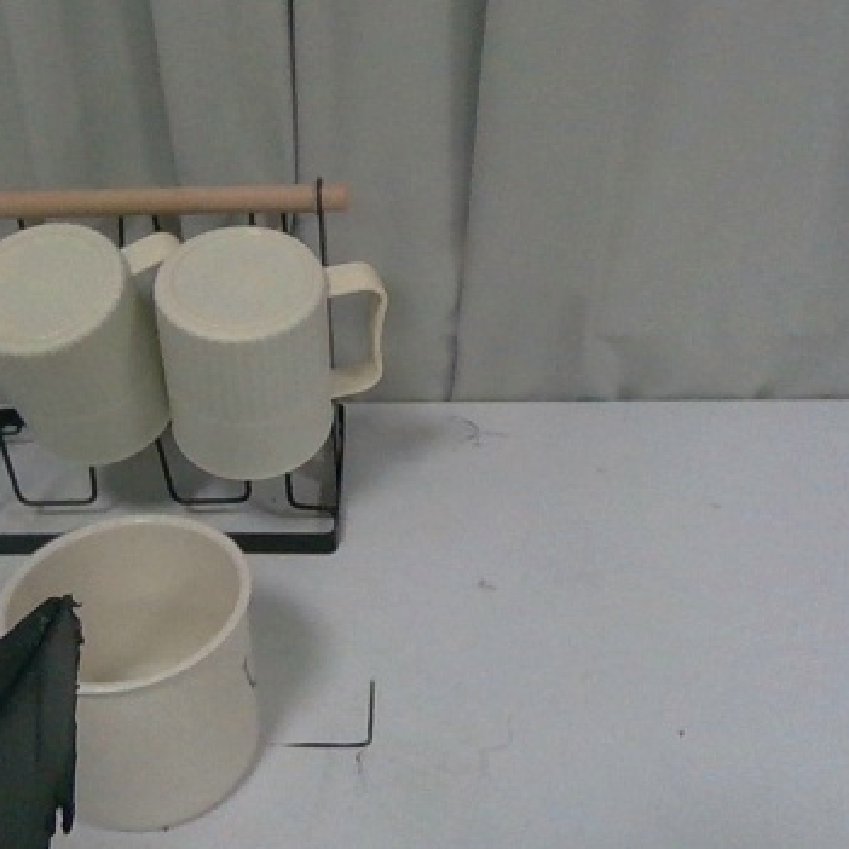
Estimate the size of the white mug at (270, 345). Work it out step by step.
True size ≈ 11.7 cm
Edges: (270, 230), (270, 475)
Size in the image = 475 - 230 = 245 px
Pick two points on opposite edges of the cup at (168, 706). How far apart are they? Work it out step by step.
True size ≈ 12.0 cm
Edges: (89, 526), (213, 807)
Size in the image = sqrt((213 - 89)^2 + (807 - 526)^2) = 307 px
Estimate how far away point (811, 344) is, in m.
0.594
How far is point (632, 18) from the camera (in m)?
0.474
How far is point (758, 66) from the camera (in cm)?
49.0
